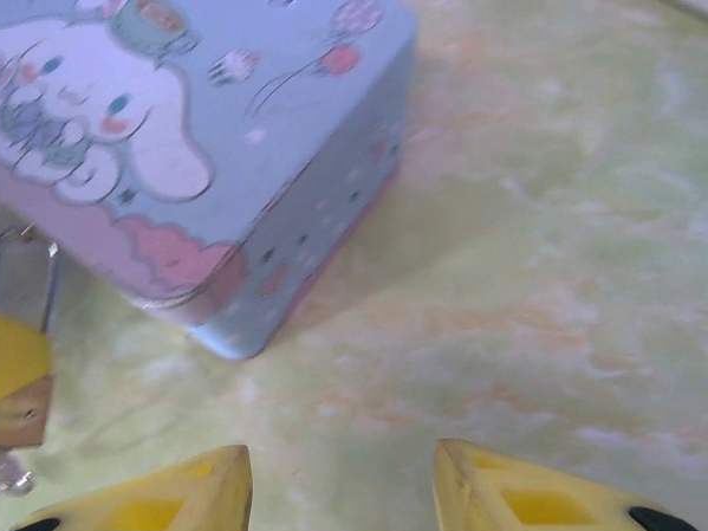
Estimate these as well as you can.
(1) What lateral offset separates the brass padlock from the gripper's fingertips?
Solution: left: 10.8 cm
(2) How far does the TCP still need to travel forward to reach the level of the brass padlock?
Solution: 5.0 cm
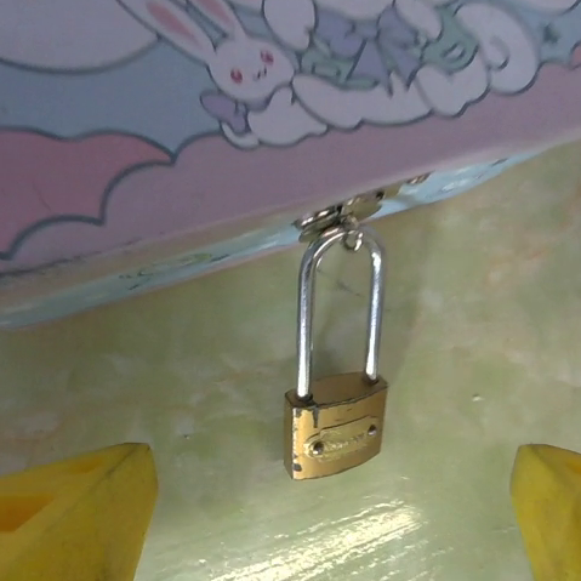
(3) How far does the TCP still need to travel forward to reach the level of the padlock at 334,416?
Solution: 2.8 cm
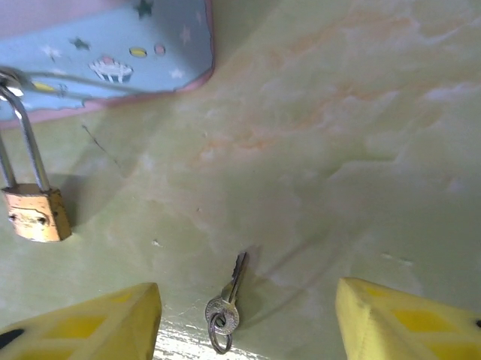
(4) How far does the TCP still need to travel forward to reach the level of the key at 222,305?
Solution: 2.0 cm
